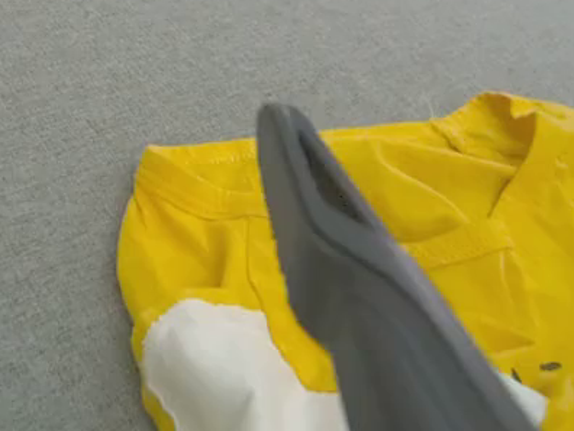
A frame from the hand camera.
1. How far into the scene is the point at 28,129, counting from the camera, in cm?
23.4
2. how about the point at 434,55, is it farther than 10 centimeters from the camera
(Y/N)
Y.
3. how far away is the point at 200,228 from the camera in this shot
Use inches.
9.1
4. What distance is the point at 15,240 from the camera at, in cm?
20.7
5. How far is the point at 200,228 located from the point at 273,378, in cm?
5.6
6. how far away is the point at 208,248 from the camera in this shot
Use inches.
8.9
